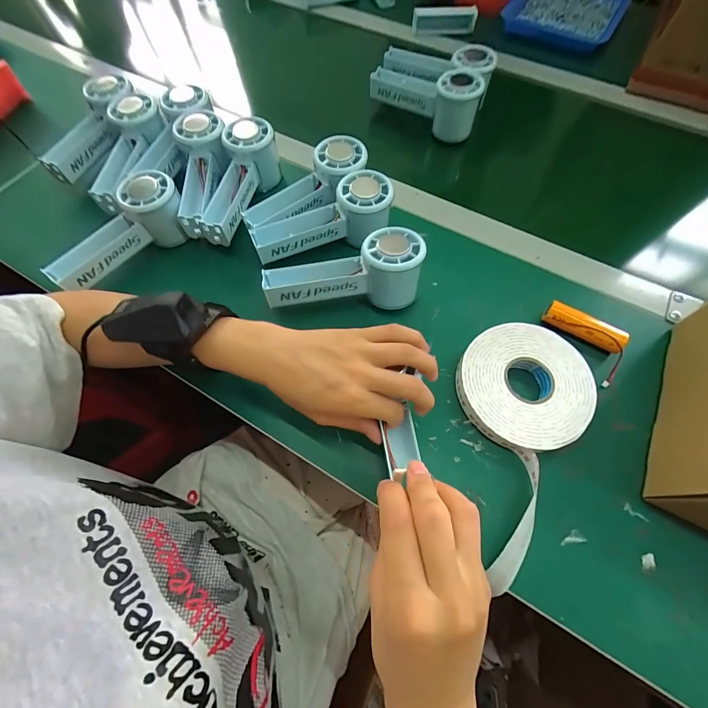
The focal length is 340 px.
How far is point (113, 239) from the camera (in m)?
0.322
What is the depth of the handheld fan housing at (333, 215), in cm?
35.3
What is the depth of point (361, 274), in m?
0.294
